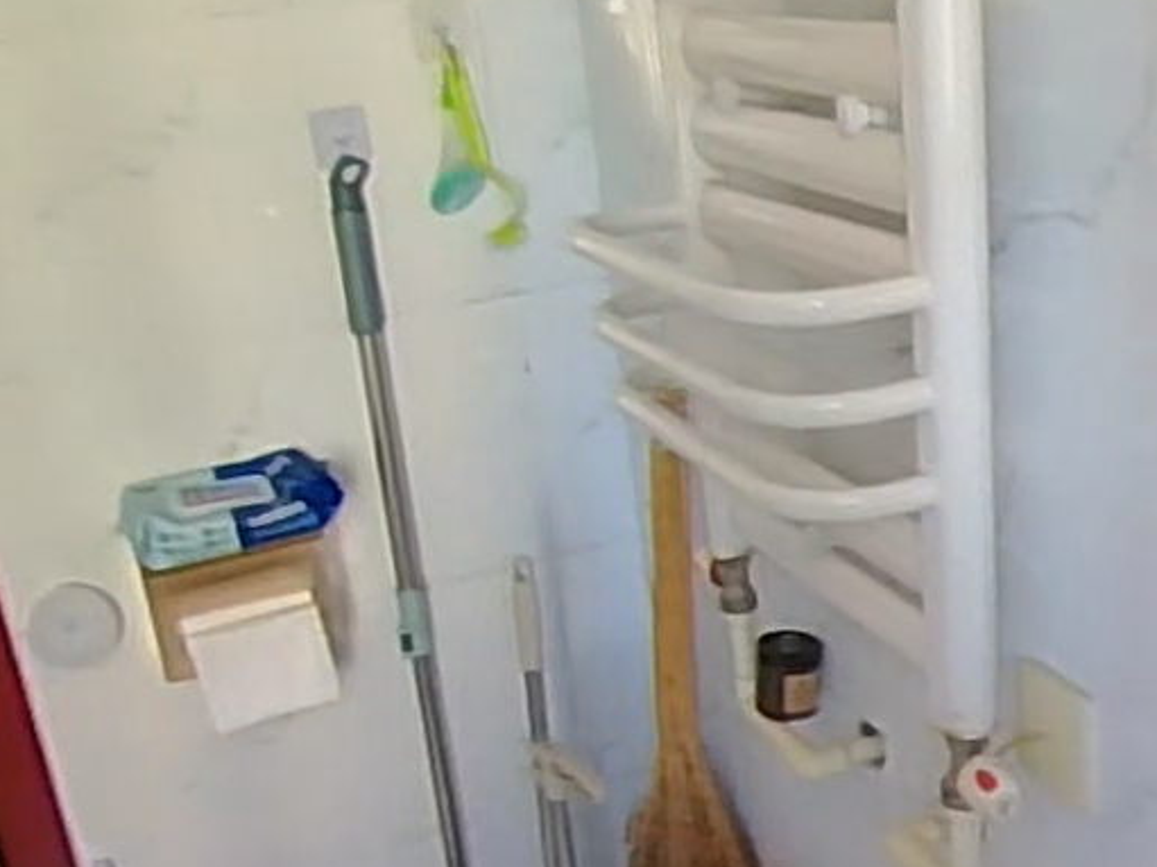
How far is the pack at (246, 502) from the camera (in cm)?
155.2
